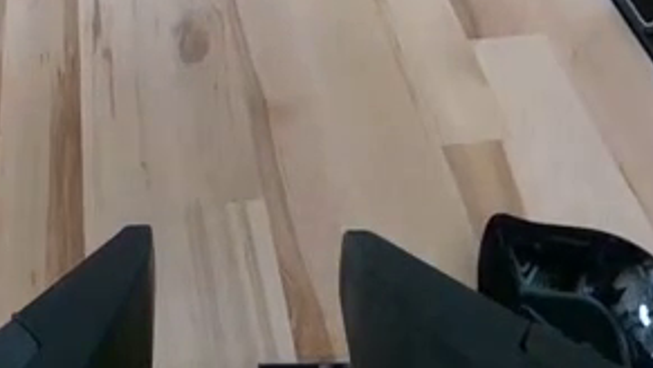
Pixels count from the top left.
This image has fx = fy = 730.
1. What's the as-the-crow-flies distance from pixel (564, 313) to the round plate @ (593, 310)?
0.5 inches
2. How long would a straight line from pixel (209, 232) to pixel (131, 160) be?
2.3 inches
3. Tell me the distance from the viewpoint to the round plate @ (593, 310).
12.5 inches
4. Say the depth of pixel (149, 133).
14.5 inches
